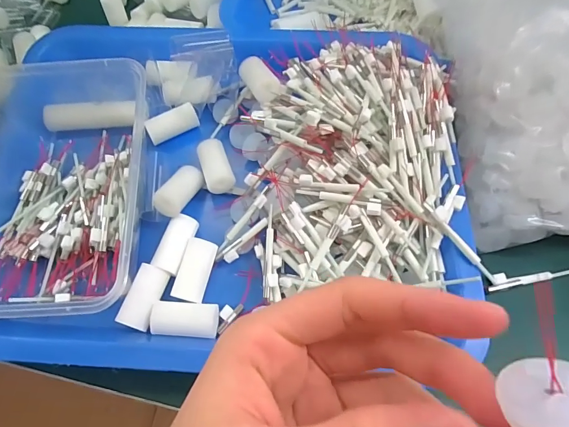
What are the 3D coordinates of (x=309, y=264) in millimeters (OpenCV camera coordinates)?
(14, 32, 239)

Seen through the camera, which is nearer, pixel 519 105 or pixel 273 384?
pixel 273 384

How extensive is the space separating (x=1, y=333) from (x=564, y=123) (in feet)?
1.190

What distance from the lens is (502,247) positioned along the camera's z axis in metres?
0.273

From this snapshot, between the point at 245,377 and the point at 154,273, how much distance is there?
0.478ft

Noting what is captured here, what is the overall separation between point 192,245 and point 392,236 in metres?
0.129

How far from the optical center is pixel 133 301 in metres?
0.237

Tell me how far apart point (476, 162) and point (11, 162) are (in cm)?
33.8

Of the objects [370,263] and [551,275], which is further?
[551,275]

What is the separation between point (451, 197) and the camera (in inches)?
9.96

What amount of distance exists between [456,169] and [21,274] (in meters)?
0.296

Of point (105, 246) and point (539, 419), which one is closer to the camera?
point (539, 419)

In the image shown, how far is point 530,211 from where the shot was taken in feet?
0.853

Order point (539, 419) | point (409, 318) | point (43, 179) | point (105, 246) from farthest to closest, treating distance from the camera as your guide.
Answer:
1. point (43, 179)
2. point (105, 246)
3. point (409, 318)
4. point (539, 419)

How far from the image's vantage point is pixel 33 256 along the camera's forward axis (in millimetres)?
242

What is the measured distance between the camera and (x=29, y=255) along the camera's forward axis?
0.242 m

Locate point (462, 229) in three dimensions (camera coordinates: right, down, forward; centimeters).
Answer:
(11.0, 1.0, 24.9)

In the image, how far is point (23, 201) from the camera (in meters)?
0.252

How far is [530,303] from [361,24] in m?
0.278

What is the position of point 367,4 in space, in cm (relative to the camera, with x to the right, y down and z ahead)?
(7.9, -20.2, 37.9)

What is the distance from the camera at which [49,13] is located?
41.5 cm

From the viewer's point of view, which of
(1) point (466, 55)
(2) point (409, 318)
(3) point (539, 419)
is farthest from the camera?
(1) point (466, 55)

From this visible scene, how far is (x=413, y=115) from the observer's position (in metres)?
0.263
